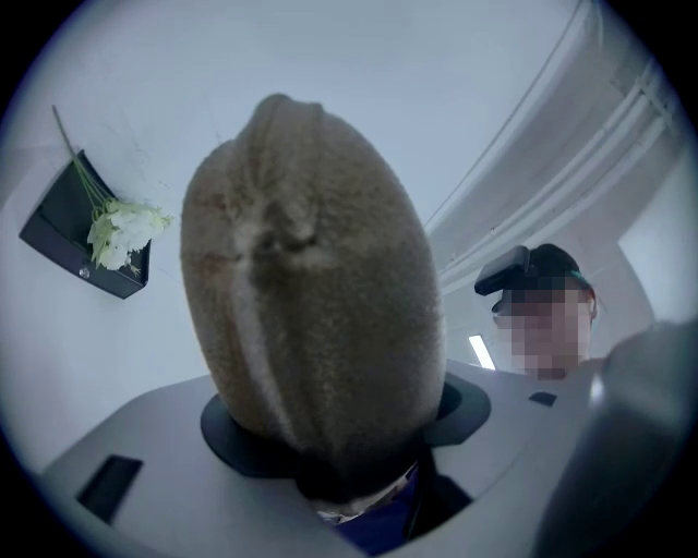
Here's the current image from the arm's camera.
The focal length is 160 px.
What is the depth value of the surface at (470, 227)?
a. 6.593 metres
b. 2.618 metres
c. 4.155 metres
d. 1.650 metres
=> d
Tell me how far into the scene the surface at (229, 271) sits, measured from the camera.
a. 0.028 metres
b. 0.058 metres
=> b
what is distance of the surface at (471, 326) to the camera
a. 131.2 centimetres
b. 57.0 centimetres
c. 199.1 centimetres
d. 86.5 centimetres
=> c
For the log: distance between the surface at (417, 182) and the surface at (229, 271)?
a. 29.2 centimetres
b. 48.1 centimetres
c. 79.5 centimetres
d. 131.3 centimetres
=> c
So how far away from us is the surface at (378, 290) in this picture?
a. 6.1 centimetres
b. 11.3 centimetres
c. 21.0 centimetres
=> a
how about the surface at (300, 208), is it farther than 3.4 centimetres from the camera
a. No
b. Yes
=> b
